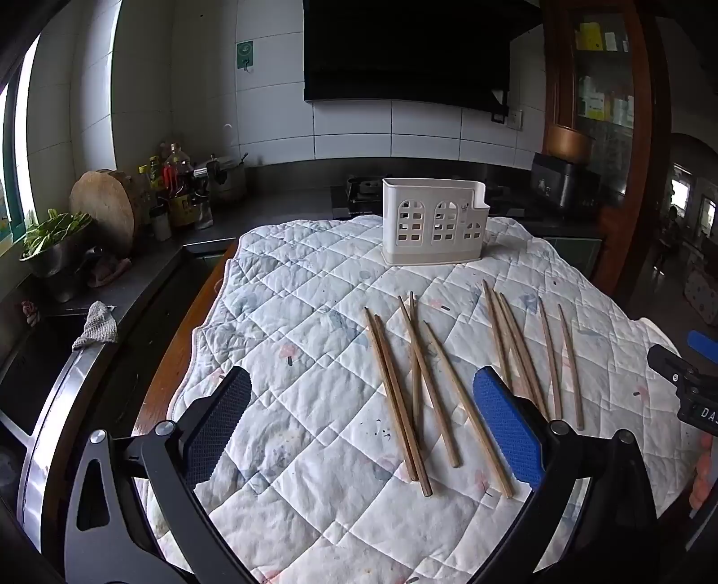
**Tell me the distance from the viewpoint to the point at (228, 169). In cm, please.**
Close to 86.0 centimeters.

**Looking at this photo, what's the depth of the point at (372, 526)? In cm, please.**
Close to 15.5 centimeters.

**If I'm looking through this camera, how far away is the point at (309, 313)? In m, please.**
It's roughly 0.377 meters from the lens.

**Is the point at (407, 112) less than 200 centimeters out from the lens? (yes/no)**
yes

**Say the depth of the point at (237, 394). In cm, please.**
The point at (237, 394) sits about 9.5 centimeters away.

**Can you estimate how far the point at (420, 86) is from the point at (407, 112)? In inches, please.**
Just about 5.4 inches.

